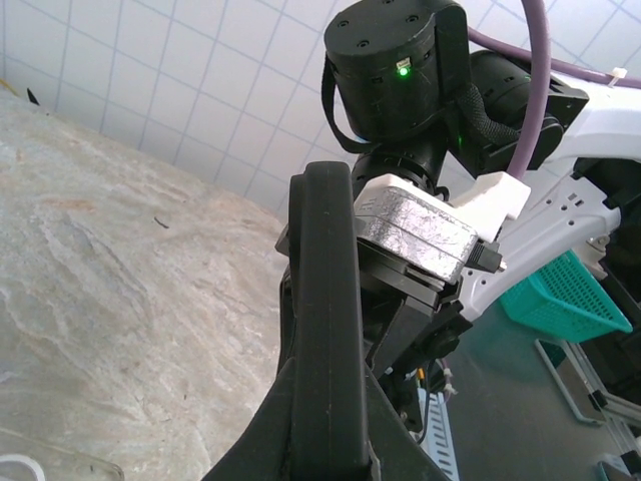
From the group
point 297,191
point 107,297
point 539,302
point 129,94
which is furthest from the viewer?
point 539,302

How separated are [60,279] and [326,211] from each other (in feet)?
1.450

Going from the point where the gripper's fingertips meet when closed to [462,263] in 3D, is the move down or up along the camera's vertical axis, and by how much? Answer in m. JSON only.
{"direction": "up", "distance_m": 0.025}

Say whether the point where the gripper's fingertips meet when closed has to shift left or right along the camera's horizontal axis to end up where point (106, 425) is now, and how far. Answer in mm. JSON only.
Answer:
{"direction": "left", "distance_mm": 187}

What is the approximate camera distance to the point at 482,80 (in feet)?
0.833

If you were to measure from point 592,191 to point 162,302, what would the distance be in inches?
19.22

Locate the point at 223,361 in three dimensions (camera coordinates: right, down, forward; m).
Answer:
(-0.107, 0.133, 0.439)

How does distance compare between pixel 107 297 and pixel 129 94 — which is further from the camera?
pixel 129 94

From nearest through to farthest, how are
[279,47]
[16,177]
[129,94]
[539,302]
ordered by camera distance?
[16,177]
[279,47]
[129,94]
[539,302]

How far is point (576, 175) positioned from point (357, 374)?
1.526 feet

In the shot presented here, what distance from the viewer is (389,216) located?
16.0 centimetres

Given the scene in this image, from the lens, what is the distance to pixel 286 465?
57mm

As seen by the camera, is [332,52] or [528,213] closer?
[332,52]

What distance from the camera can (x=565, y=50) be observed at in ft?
1.983

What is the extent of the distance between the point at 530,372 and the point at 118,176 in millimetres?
770

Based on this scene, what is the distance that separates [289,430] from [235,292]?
47.5 centimetres

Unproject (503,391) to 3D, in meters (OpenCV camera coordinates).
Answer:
(0.298, 0.241, 0.631)

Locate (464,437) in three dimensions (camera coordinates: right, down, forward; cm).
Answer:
(19.4, 26.1, 52.1)

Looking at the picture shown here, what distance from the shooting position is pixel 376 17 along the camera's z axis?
207 mm

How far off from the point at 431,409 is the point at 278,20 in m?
0.605

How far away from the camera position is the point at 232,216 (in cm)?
63.6

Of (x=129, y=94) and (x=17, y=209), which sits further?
(x=129, y=94)

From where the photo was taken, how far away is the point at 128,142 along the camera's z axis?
71.4 centimetres

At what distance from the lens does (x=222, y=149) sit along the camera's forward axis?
0.716 meters

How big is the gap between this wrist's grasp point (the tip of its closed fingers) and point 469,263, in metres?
0.086

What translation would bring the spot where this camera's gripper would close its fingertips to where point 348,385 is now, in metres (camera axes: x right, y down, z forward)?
(0.003, -0.011, -0.035)

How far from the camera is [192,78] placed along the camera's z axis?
0.645 metres
